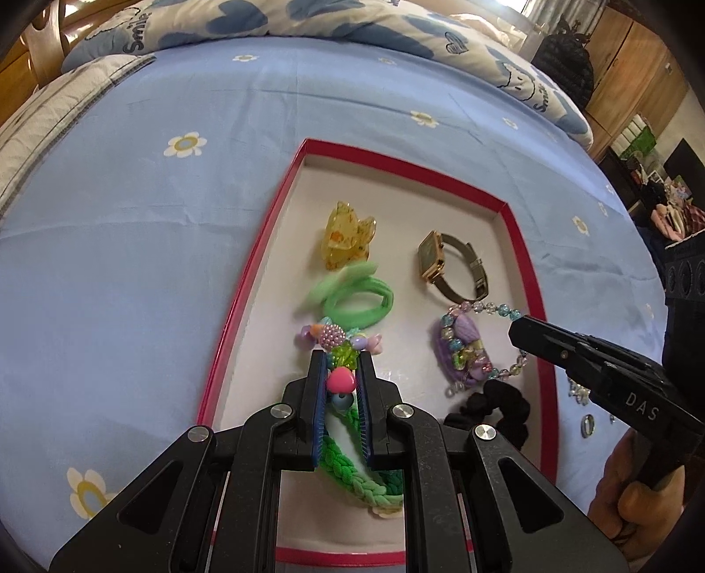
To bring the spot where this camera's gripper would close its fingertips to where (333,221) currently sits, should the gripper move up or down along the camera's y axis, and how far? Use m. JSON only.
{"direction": "up", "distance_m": 0.079}

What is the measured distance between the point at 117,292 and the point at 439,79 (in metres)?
0.725

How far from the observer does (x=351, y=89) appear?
1.078 feet

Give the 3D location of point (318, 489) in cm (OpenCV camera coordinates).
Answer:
(-1.1, 10.2, 11.2)

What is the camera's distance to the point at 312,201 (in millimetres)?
208

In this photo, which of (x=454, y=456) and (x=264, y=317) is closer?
(x=454, y=456)

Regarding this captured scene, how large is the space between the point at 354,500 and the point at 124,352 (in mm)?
154

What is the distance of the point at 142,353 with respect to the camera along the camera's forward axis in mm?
125

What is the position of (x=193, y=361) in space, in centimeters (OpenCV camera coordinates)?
(-8.2, 3.9, 13.2)

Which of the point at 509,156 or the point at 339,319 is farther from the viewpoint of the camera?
the point at 509,156

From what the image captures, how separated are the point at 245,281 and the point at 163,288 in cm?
6.3

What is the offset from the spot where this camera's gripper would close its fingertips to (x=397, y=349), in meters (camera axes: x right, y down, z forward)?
(0.035, 0.002, 0.032)

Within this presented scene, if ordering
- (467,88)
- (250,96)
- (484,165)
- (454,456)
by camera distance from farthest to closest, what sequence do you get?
(467,88) > (484,165) > (250,96) > (454,456)

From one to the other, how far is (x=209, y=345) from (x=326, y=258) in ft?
0.294

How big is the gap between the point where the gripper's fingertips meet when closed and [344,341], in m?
0.010

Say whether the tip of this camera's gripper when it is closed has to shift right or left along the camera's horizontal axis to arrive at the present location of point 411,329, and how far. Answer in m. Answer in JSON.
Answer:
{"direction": "right", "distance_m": 0.047}

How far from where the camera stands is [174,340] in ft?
0.440

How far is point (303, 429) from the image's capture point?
7.4 cm

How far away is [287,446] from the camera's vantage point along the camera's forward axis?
0.225 feet

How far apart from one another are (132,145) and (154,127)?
3.7cm

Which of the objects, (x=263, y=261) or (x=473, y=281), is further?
(x=473, y=281)

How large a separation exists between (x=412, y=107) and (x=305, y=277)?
1.135ft

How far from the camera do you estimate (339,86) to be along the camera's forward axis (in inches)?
12.87

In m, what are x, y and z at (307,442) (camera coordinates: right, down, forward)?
(-0.010, 0.044, 0.070)

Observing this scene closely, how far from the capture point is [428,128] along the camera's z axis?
12.42 inches

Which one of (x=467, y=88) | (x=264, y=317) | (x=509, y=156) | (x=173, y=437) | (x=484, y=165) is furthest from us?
(x=467, y=88)

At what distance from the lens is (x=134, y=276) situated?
145 millimetres
